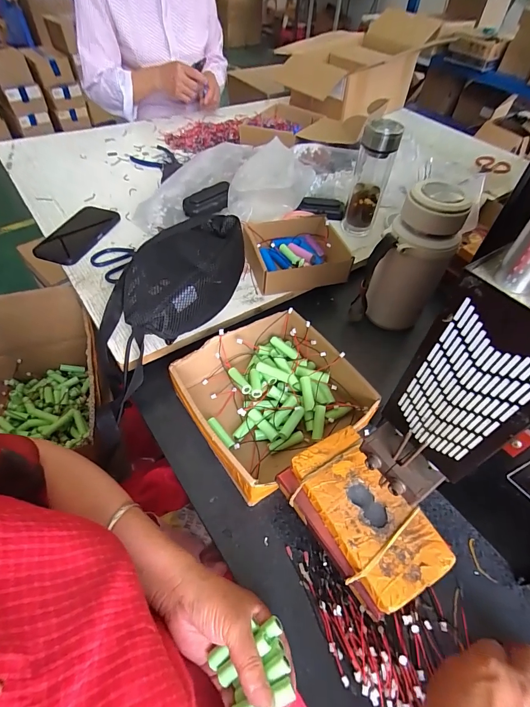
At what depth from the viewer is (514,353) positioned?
0.508ft

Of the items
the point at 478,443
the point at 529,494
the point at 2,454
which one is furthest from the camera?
the point at 529,494

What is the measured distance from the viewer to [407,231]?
49.1 centimetres

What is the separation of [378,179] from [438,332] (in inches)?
24.21

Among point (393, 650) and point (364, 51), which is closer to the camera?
point (393, 650)

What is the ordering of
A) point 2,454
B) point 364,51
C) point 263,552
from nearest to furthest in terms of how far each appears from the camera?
point 2,454
point 263,552
point 364,51

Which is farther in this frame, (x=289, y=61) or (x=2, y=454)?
(x=289, y=61)

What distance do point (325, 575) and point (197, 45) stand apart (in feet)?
4.541

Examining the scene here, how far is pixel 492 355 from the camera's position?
0.164m

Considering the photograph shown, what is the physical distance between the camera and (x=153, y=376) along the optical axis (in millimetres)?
512

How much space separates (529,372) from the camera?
153 mm

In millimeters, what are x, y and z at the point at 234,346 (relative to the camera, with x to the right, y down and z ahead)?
(-44, -9, 512)

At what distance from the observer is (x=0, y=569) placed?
0.609 feet

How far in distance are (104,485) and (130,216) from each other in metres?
0.573

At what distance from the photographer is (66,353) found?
767mm

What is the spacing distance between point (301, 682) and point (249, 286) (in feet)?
1.705

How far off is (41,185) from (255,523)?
84.6cm

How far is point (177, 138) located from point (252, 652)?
45.14 inches

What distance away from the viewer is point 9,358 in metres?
0.721

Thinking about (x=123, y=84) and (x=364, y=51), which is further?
(x=364, y=51)

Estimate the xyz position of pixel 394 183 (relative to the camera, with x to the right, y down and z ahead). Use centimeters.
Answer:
(30.7, -39.8, 83.4)

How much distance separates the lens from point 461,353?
178 mm

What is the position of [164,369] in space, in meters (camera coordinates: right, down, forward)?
(-0.149, 0.025, 0.517)
